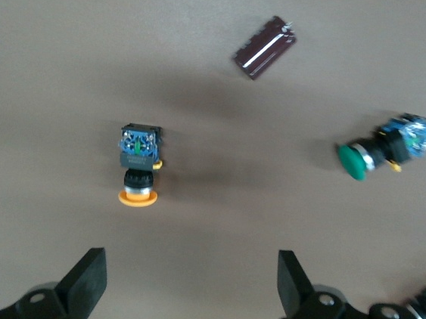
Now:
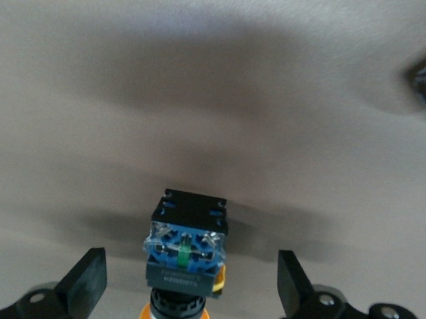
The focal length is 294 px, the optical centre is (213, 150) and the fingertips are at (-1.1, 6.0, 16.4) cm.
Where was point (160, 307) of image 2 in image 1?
[128, 179]
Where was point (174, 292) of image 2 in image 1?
[134, 170]
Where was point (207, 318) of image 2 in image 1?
[155, 193]
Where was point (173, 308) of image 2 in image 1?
[134, 178]
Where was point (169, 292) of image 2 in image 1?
[132, 170]
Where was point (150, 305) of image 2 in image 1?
[124, 182]
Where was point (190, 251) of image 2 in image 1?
[140, 145]
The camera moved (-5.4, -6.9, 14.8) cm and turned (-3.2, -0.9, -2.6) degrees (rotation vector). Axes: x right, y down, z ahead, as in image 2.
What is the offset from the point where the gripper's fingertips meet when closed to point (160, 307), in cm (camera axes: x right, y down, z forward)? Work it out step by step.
In image 1: (128, 179)
Lens distortion: small
Corrected for the turn = (128, 179) rotated by (3.2, 0.9, 2.6) degrees = (132, 159)
Disparity in y = 159 - 307 = -148 px
Pixels from centre = 159 - 150 = 9 px
Depth = (focal length * move down - pixels from centre * move ahead) / disparity = (294 * (-6.9) - 9 * 14.8) / (-148) = (-2028.6 - 133.2) / (-148) = -2161.8 / (-148) = 14.6 cm
Right of the camera = (x - centre x) * depth / focal length = (160 - 213) * 14.6 / 294 = -2.6 cm
Down from the camera = (y - centre y) * depth / focal length = (307 - 150) * 14.6 / 294 = 7.8 cm
From the fingertips = (right, down, depth) - fingertips = (-2.6, 7.8, 14.6) - (-1.1, 6.0, 16.4) = (-1.5, 1.8, -1.8) cm
Would the fingertips close on that exact spot? maybe
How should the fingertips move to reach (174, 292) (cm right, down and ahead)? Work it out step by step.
In image 1: (134, 170)
Lens distortion: small
Corrected for the turn = (134, 170) rotated by (3.2, 0.9, 2.6) degrees = (139, 150)
Disparity in y = 150 - 292 = -142 px
Pixels from centre = 150 - 150 = 0 px
Depth = (focal length * move down - pixels from centre * move ahead) / disparity = (294 * (-6.9) - 0 * 14.8) / (-142) = (-2028.6 - 0) / (-142) = -2028.6 / (-142) = 14.3 cm
Right of the camera = (x - centre x) * depth / focal length = (174 - 213) * 14.3 / 294 = -1.9 cm
Down from the camera = (y - centre y) * depth / focal length = (292 - 150) * 14.3 / 294 = 6.9 cm
From the fingertips = (right, down, depth) - fingertips = (-1.9, 6.9, 14.3) - (-1.1, 6.0, 16.4) = (-0.8, 0.9, -2.1) cm
Would the fingertips close on that exact spot? yes
